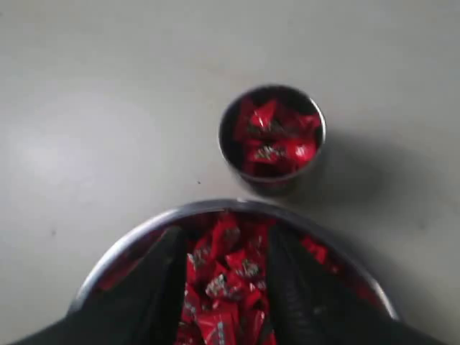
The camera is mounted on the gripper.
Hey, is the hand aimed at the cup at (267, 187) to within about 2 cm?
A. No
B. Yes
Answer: A
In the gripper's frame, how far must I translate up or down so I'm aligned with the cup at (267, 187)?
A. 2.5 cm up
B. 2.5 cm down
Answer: B
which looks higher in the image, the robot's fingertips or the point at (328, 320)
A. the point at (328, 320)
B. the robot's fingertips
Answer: B
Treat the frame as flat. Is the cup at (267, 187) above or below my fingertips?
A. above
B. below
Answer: A
